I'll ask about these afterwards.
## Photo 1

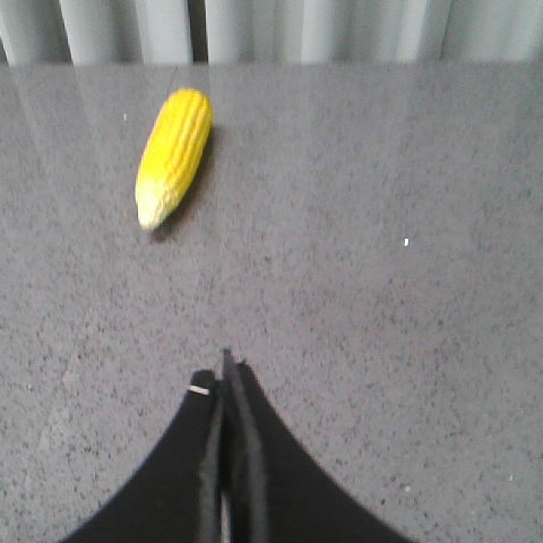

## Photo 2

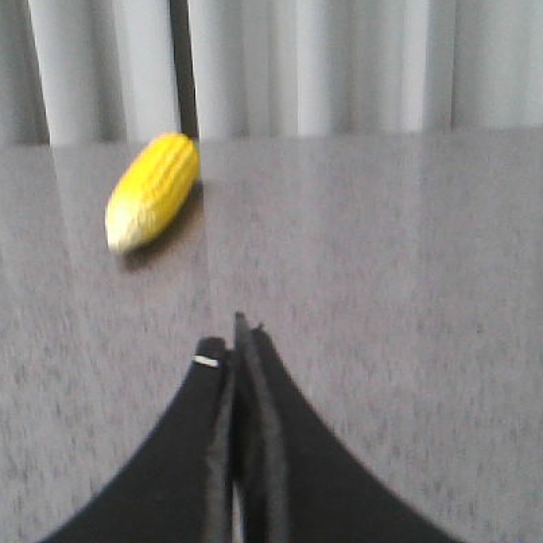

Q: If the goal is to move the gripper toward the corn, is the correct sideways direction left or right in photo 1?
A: Left
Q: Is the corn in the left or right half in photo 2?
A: Left
